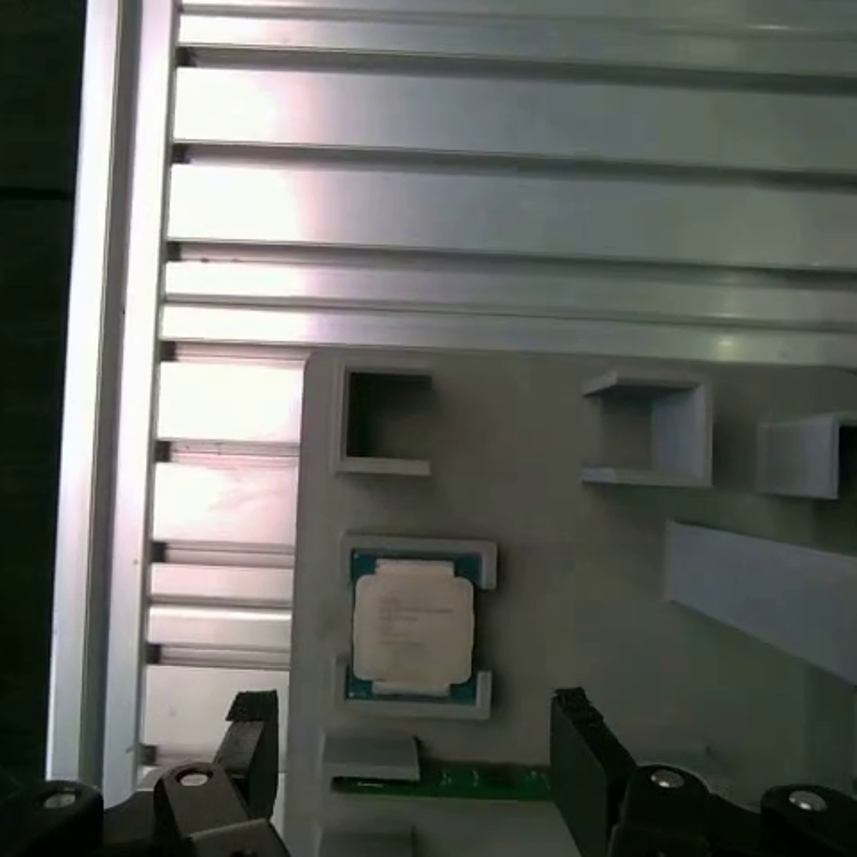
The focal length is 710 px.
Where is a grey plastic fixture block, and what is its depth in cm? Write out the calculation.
Position in the image: (825, 456)
Edge pixels: (835, 497), (837, 413)
Apparent size = sqrt((837 - 835)**2 + (497 - 413)**2) = 84 px
Actual size ~ 2.8 cm
Depth = focal length * actual size / apparent size = 710 * 2.8 / 84 = 23.7 cm
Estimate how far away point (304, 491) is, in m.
0.27
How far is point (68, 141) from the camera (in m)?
1.14
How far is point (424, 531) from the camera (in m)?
0.27
